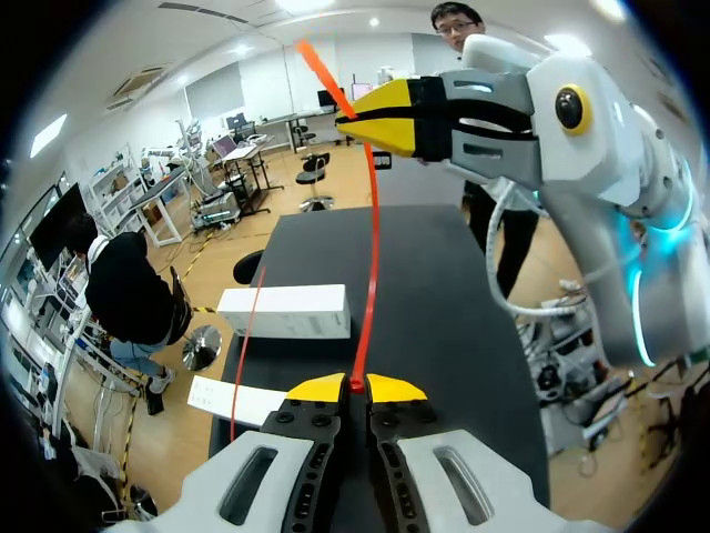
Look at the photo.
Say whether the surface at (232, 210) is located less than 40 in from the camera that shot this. no
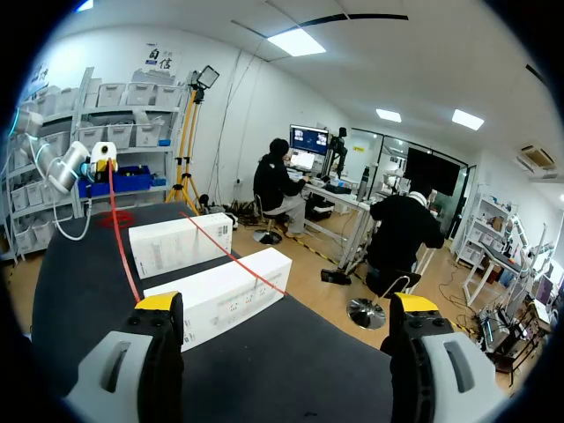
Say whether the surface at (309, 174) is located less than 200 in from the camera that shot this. yes
